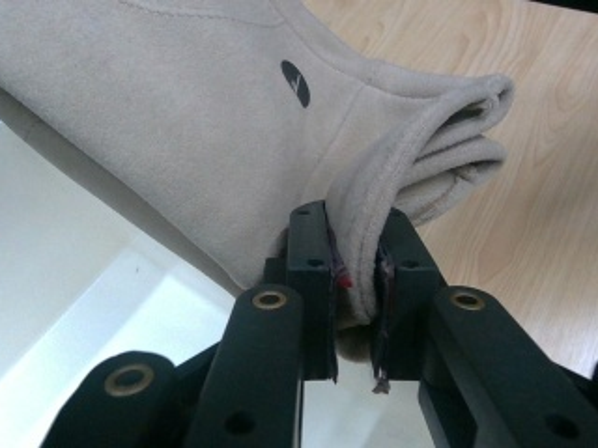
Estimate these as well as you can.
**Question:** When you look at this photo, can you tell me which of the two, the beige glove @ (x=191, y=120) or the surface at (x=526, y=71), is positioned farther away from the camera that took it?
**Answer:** The surface at (x=526, y=71).

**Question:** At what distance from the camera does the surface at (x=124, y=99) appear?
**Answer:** The camera is 98 millimetres from the surface at (x=124, y=99).

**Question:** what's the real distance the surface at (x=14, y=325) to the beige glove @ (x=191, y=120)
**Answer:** 276 millimetres

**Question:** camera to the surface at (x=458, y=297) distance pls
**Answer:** Close to 73 millimetres.

